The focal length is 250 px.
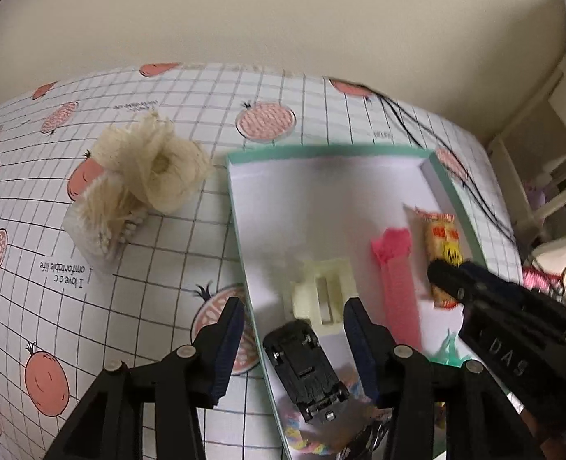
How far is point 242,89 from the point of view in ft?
0.950

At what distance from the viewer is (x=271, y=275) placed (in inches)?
7.60

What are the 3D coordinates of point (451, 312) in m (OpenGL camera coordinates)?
(0.168, -0.081, -0.200)

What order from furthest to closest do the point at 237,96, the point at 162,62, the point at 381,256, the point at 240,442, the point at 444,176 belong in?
the point at 162,62 > the point at 237,96 > the point at 444,176 > the point at 381,256 > the point at 240,442

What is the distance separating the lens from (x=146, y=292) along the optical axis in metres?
0.175

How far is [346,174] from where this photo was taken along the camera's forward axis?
0.245 m

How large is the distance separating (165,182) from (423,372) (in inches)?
8.19

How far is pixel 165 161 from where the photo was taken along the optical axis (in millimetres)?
195

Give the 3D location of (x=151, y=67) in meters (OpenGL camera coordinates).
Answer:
(-0.209, 0.258, -0.297)

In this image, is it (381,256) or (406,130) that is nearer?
(381,256)

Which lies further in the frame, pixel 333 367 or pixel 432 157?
pixel 432 157

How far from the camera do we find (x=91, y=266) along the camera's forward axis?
6.85 inches

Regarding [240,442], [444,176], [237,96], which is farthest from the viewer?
[237,96]

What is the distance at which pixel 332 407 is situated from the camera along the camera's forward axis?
132mm

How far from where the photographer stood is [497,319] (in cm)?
7.0

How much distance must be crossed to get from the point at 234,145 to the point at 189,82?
14.9 centimetres

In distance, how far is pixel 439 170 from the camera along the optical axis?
0.248 meters

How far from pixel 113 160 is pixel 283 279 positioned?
6.91 inches

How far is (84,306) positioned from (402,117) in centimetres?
44.6

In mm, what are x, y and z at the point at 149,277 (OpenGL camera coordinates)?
(-108, -37, -181)

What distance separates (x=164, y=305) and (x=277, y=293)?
90 mm

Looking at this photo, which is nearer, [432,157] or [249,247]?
[249,247]

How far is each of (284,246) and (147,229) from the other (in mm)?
121
